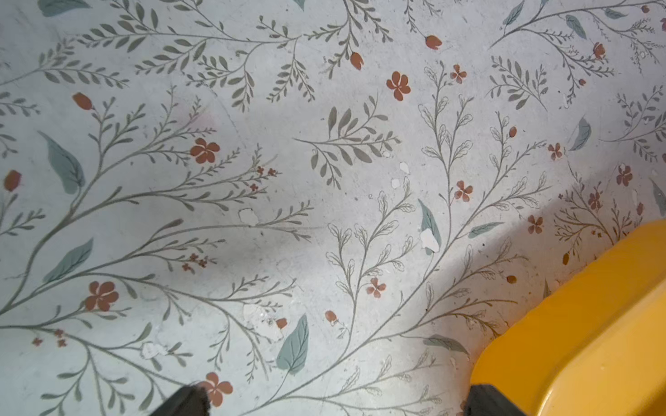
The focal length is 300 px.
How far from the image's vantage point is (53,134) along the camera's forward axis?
174 millimetres

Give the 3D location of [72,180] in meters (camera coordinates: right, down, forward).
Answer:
(-0.139, -0.013, 0.173)

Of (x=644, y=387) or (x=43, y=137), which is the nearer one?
(x=43, y=137)

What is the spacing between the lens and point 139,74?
7.23 inches

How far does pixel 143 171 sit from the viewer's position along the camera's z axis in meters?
0.179

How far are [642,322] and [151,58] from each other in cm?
39.2

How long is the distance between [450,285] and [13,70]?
277 mm

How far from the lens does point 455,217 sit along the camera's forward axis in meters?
0.210

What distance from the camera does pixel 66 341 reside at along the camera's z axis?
0.541 feet

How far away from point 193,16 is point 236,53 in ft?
0.098

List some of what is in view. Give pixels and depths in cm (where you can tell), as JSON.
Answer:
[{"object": "yellow tray", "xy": [612, 327]}, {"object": "flowered counter", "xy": [261, 196], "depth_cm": 18.9}]

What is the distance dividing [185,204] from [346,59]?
0.132 meters

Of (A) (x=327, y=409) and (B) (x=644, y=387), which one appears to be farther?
(B) (x=644, y=387)

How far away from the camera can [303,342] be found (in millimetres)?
185

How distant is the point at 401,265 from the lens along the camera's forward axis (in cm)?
20.0

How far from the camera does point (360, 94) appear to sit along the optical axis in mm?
206

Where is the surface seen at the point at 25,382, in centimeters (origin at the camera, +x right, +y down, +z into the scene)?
(-15.8, 8.5, 16.0)
